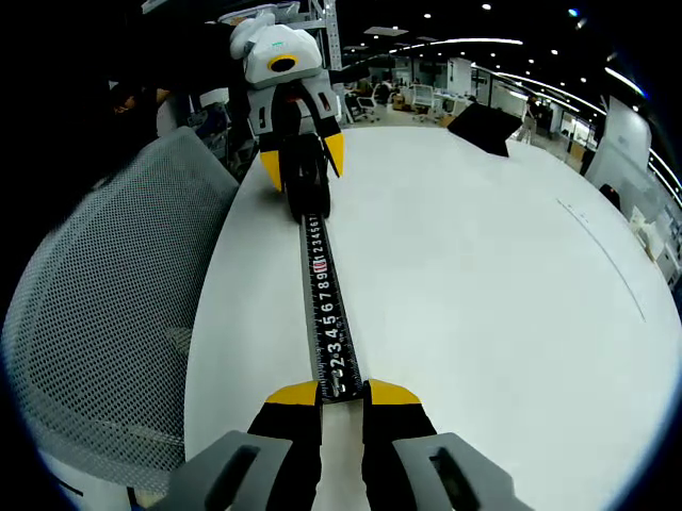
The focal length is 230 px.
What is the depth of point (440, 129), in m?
0.556
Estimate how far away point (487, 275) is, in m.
0.173
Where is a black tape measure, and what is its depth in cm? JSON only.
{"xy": [339, 378], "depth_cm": 11.5}
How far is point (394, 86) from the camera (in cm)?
323.0
